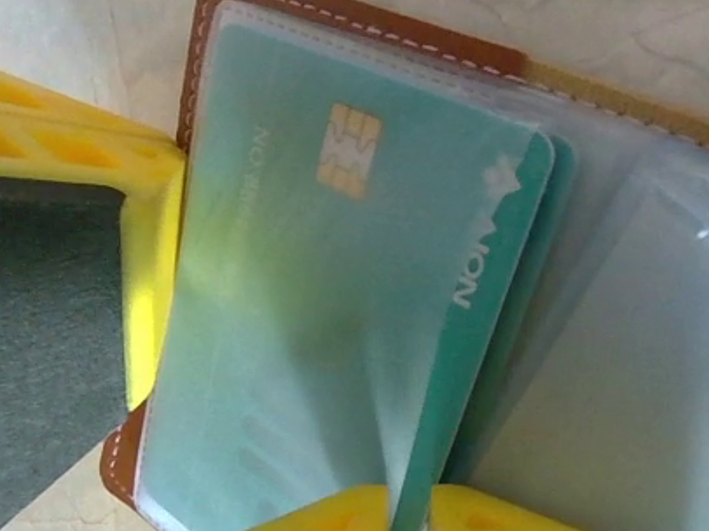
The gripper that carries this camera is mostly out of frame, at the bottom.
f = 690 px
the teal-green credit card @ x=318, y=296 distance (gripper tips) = 3 centimeters
